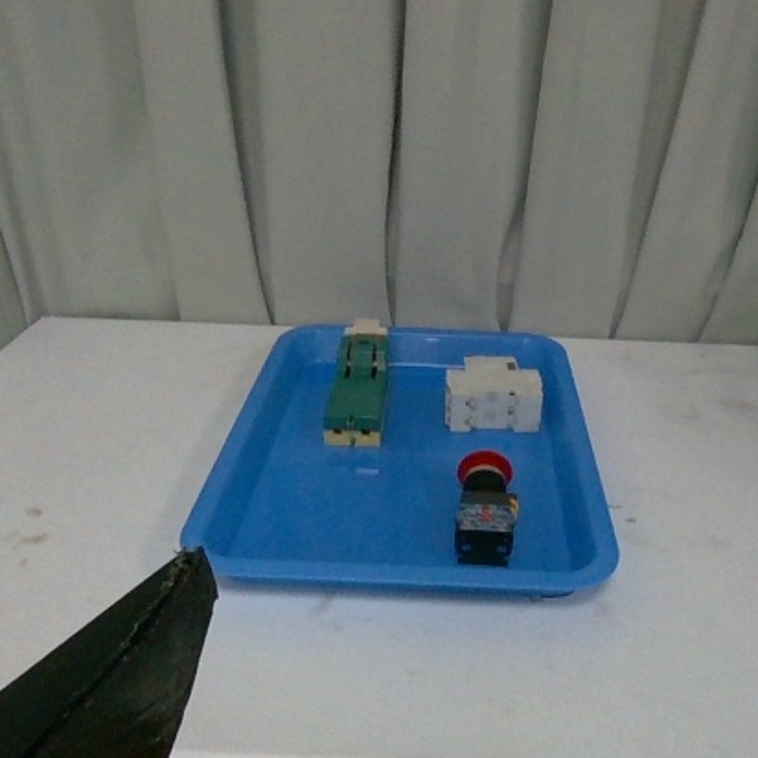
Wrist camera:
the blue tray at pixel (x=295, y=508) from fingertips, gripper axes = Left by 4.1 inches, down by 9.8 inches and forward by 12.9 inches.
